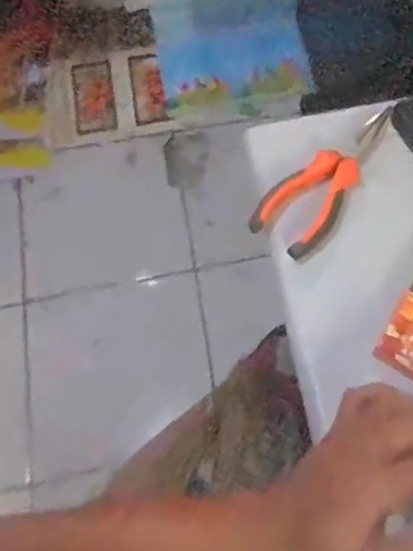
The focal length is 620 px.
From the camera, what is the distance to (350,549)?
0.360 metres

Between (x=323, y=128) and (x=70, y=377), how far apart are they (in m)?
0.763

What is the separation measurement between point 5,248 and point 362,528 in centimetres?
105.6

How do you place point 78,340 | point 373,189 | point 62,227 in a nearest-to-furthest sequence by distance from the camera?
point 373,189 < point 78,340 < point 62,227

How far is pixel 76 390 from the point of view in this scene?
1132mm

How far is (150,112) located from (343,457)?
1077mm

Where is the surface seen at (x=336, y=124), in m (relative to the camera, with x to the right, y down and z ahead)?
(0.112, -0.130, 0.513)

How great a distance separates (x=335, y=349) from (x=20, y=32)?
118.1cm

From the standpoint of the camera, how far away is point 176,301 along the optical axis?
115.8 centimetres

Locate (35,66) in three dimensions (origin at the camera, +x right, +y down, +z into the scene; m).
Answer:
(-0.364, -0.454, 1.371)

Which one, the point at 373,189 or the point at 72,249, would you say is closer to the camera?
the point at 373,189

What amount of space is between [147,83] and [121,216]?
307 mm

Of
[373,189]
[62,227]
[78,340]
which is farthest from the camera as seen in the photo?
[62,227]

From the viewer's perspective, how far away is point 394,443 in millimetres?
367

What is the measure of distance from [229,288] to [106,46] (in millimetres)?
632

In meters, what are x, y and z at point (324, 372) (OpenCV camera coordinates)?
(0.089, 0.071, 0.466)

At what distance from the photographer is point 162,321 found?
1.153 metres

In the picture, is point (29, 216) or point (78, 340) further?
point (29, 216)

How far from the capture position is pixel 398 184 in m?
0.488

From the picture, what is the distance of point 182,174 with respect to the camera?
4.161 ft

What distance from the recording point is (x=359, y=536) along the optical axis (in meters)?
0.360

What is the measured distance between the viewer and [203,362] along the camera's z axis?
1.111m
